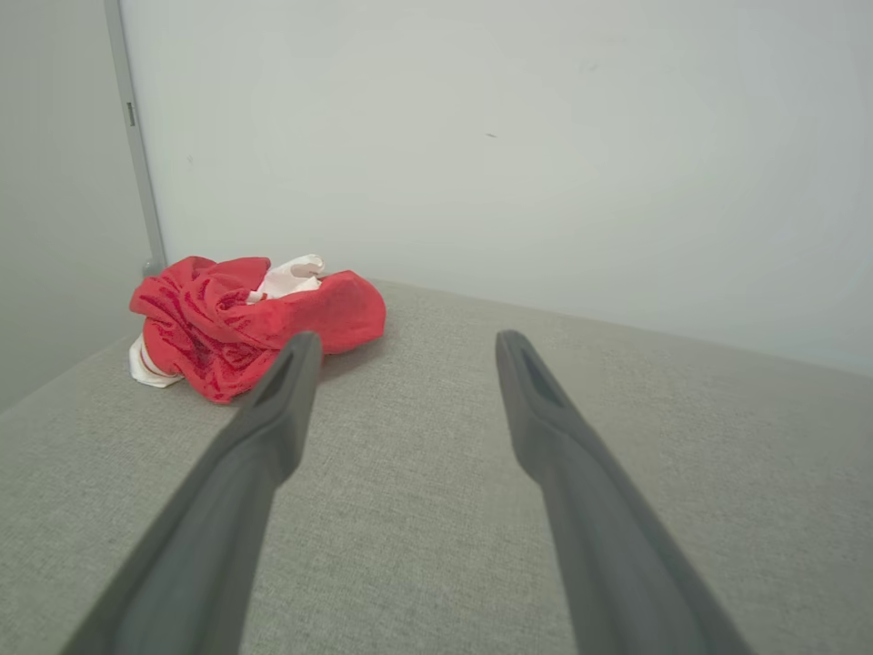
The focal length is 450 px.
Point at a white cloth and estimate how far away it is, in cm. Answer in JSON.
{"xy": [290, 278], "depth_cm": 37.6}
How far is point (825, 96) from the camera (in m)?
0.49
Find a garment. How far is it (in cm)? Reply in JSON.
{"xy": [225, 310], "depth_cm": 29.6}
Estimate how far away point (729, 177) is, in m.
0.55
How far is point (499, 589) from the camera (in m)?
0.21
